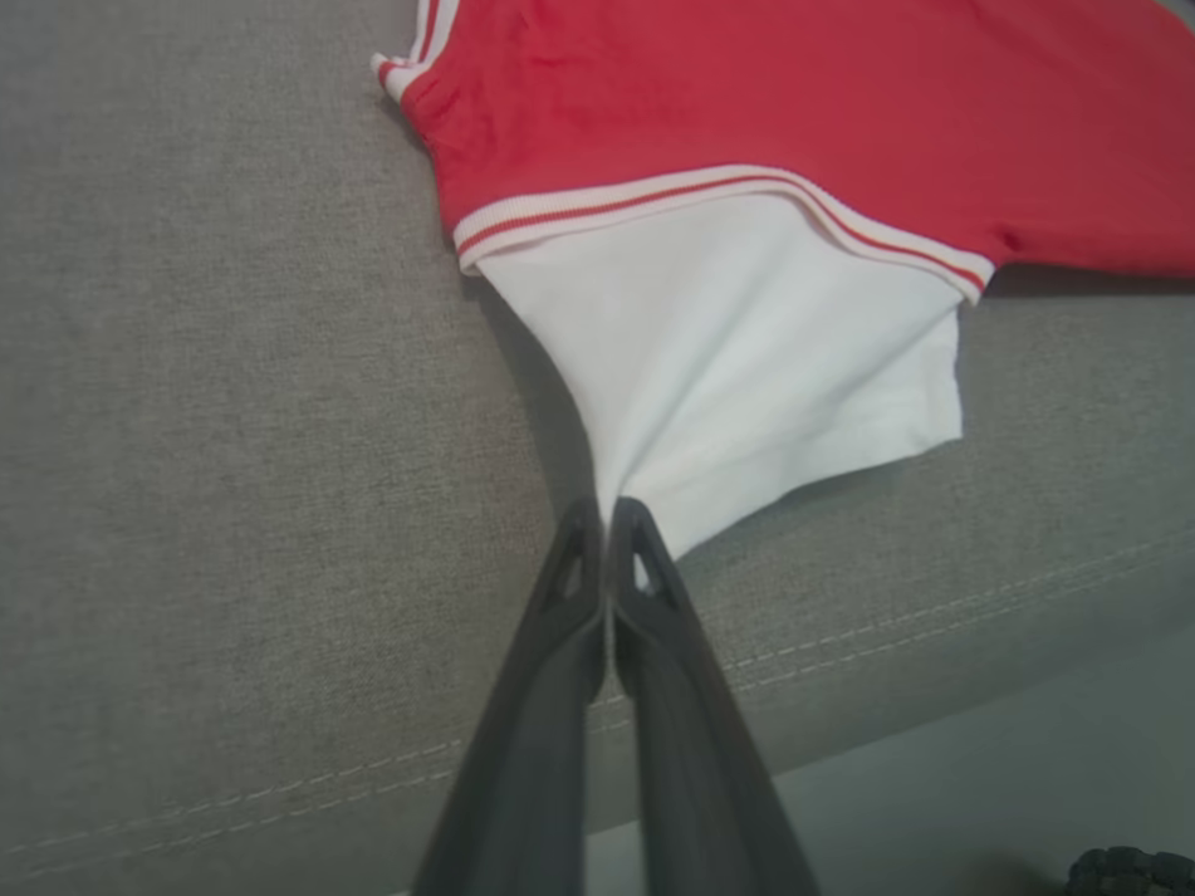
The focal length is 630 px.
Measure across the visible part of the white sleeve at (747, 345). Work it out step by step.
Real span ≈ 8.3 cm
Edge pixels: (687, 203), (807, 484)
Span in the image = √((807 - 687)² + (484 - 203)²) = 306 px
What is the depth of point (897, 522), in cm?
18.3
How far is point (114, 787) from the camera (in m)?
0.127
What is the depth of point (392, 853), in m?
0.138
